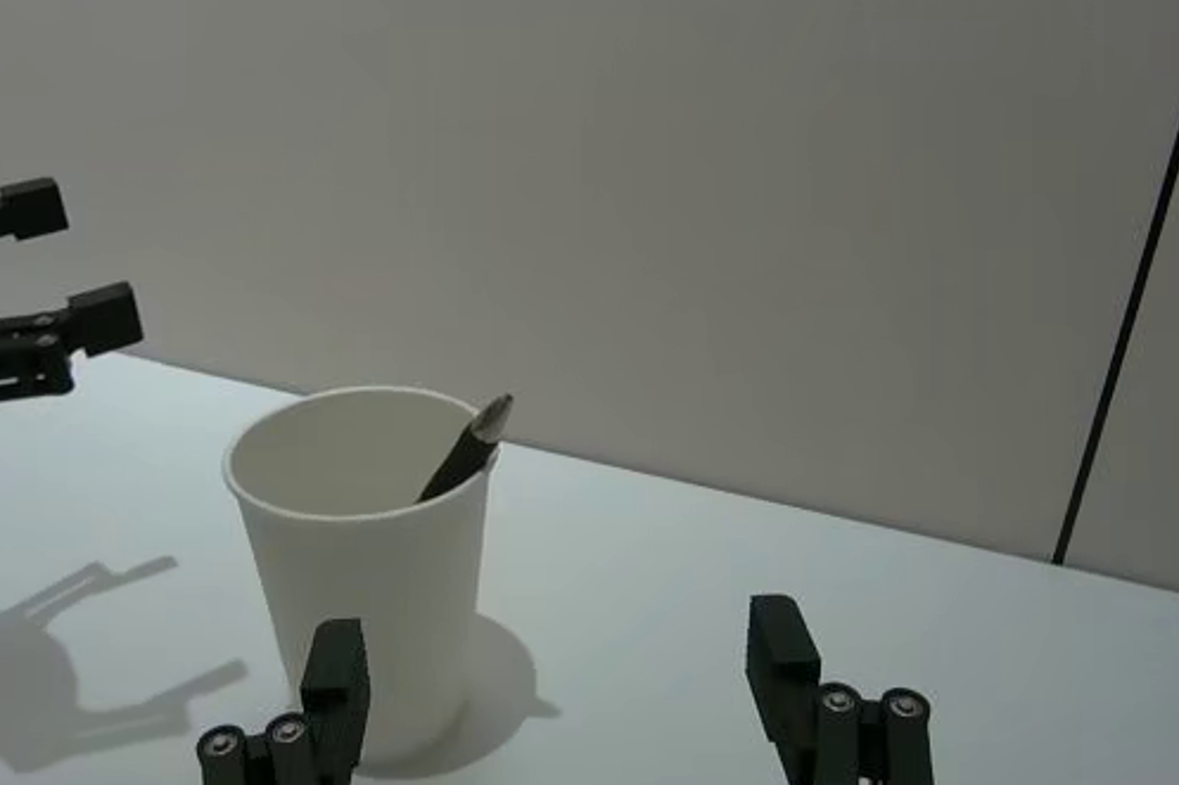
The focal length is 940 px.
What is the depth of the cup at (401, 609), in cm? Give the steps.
Actual size ≈ 12.8 cm
Endpoints: (332, 392), (441, 733)
Apparent size = sqrt((441 - 332)^2 + (733 - 392)^2) = 358 px
Distance from the camera = focal length * actual size / apparent size = 940 * 12.8 / 358 = 33.6 cm
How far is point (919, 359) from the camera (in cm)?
42.5
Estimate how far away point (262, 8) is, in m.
0.49
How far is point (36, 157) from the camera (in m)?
0.60
